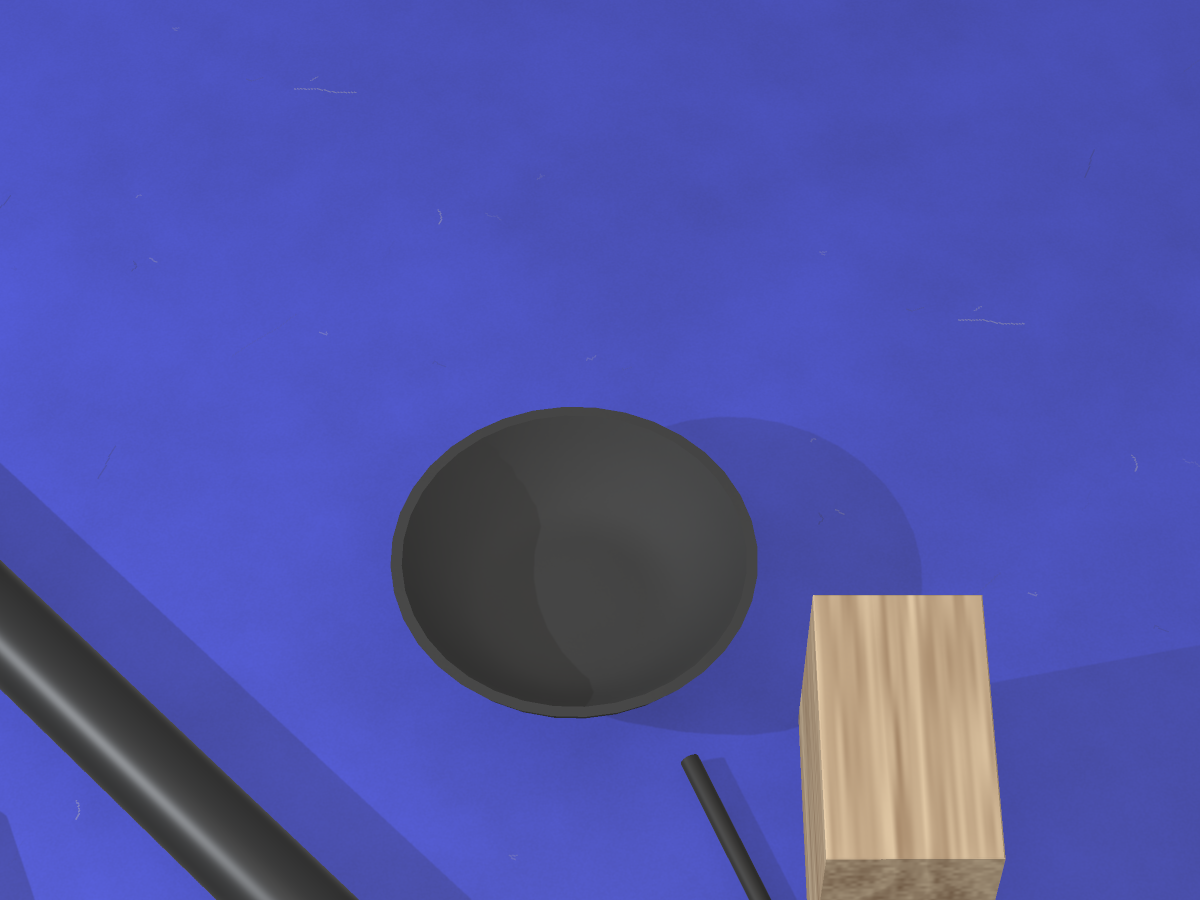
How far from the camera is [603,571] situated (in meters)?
0.823

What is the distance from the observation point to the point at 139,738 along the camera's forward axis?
0.768 metres

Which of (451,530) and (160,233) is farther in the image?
(160,233)

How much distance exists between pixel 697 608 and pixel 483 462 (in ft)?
0.236

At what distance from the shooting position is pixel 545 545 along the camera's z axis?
0.828 meters

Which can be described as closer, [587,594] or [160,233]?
[587,594]

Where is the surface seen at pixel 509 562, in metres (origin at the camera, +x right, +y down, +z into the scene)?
(-0.025, 0.031, 0.824)

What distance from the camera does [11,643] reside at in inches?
30.91

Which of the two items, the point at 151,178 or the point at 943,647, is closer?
the point at 943,647

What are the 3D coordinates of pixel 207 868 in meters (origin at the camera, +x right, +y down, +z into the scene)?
(-0.099, 0.105, 0.753)

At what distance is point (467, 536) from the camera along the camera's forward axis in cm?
82.3

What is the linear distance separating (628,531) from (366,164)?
0.157 metres

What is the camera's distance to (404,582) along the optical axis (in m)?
0.795

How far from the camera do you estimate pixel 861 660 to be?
73.9cm

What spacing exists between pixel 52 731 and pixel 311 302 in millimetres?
164

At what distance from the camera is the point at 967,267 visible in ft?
2.915

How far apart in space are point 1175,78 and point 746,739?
273 millimetres
